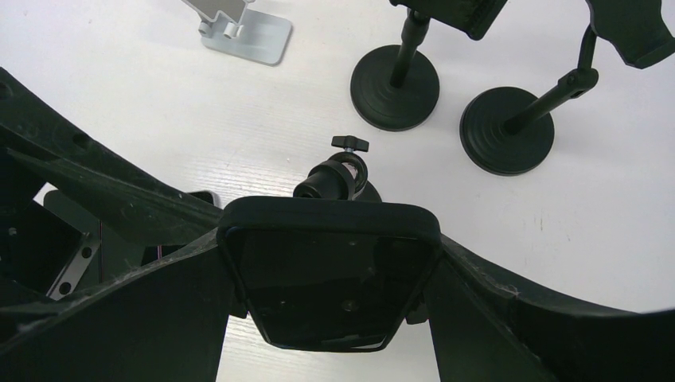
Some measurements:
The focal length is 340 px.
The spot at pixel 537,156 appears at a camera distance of 41.0 cm.
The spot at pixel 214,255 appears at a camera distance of 11.1 cm.
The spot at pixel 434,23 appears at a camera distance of 45.4 cm.
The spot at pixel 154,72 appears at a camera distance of 45.1 cm.
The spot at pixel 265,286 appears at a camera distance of 12.7 cm.
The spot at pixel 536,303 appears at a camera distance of 6.5 cm.
